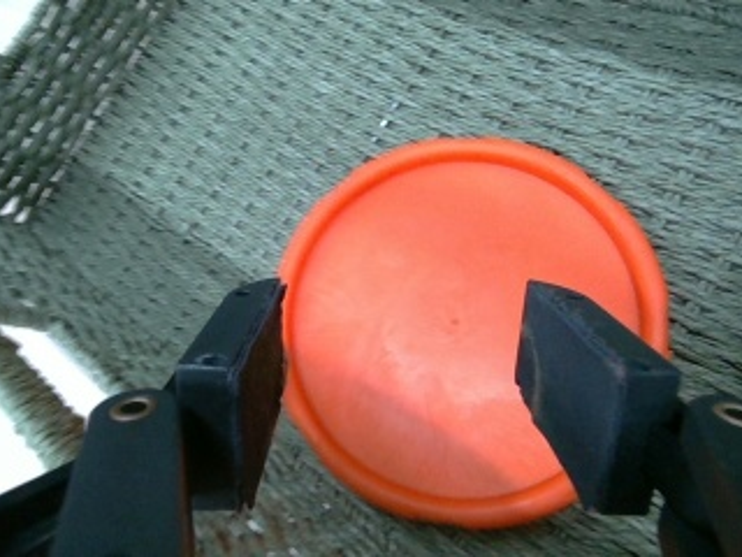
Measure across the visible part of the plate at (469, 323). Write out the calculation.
Real size ~ 15.2 cm
Edges: (350, 489), (571, 162)
Size in the image = sqrt((571 - 350)**2 + (489 - 162)**2) = 395 px
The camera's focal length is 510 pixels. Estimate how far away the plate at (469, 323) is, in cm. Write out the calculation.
Distance from the camera = focal length * real size / size in the image = 510 * 15.2 / 395 = 19.6 cm
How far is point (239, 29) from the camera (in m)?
0.30
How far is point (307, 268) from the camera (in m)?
0.22
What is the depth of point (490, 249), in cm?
19.9
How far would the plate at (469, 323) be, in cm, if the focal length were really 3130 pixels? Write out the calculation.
Distance from the camera = focal length * real size / size in the image = 3130 * 15.2 / 395 = 120.4 cm
